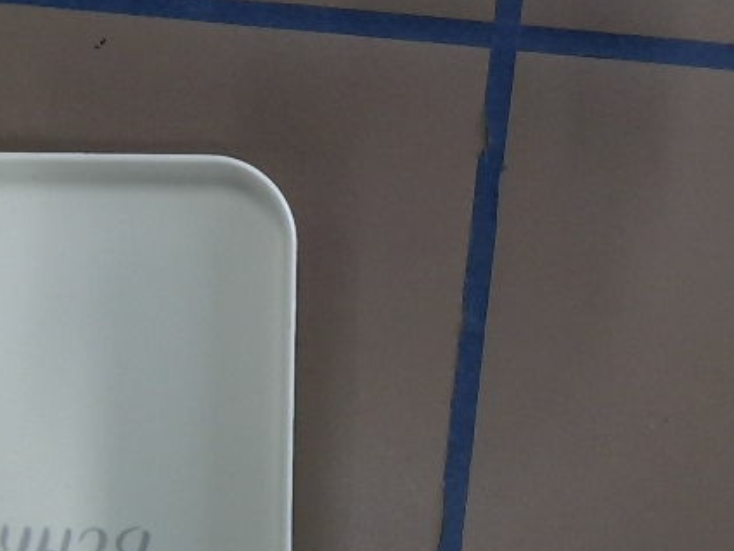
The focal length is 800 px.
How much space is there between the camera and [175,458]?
1.065 ft

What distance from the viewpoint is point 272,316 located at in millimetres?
318

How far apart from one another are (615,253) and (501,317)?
5.1 cm

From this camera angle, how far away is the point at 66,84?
1.039 feet

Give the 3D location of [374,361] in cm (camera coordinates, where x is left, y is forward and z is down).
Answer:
(-0.3, 32.0, 3.4)

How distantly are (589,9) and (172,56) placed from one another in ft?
0.54

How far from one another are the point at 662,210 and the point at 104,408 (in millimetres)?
235

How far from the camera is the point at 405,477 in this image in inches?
12.71

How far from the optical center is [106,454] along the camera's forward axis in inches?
12.82

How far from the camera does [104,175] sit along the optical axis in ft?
1.04

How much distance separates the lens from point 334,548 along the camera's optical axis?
326 millimetres

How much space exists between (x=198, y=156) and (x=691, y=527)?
0.24 metres

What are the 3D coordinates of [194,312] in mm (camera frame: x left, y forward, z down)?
(69, 320, 15)

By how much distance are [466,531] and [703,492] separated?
95 millimetres

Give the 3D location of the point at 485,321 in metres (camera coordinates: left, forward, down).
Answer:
(-0.047, 0.318, 0.018)

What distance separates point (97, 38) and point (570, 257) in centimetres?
20.7

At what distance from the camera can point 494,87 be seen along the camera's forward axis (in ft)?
1.02

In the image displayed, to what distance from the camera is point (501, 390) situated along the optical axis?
32.0 centimetres
